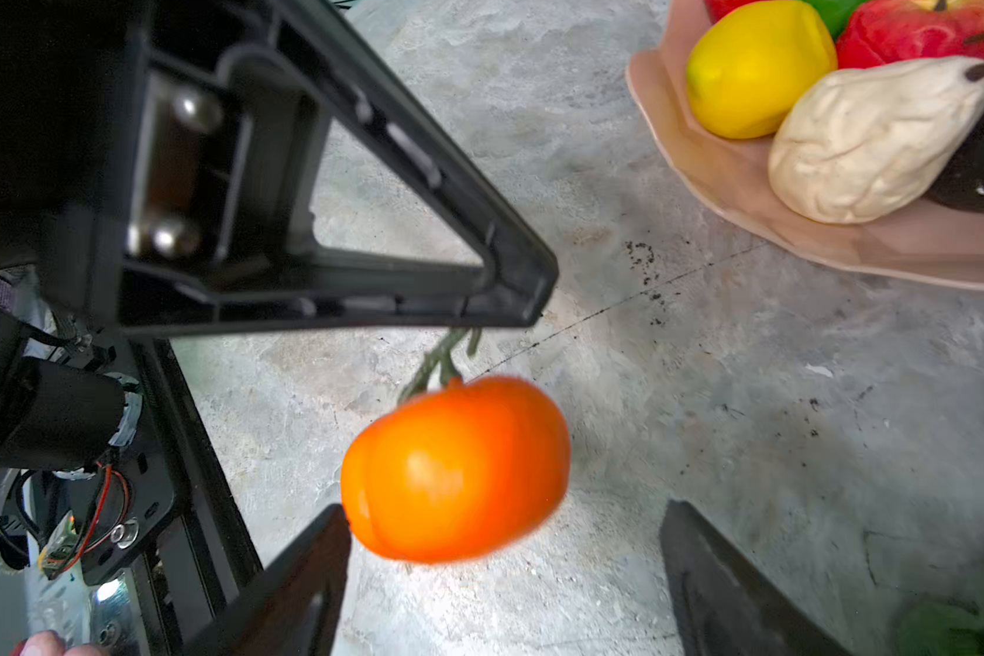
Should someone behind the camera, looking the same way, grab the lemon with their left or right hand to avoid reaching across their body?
right

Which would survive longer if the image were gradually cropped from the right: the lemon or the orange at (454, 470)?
the orange

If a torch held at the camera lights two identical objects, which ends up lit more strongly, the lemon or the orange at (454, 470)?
the orange

